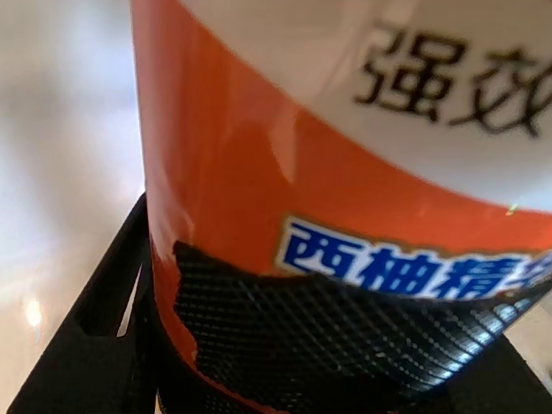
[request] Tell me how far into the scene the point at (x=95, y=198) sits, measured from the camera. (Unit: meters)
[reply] 0.582 meters
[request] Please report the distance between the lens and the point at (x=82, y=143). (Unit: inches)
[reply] 20.2 inches
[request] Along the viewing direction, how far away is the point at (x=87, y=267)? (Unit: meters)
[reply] 0.649 meters
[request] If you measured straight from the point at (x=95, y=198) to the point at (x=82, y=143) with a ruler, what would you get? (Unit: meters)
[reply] 0.094 meters
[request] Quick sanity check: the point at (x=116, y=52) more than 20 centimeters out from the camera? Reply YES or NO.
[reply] YES
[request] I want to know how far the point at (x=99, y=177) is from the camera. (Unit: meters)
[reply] 0.562 meters
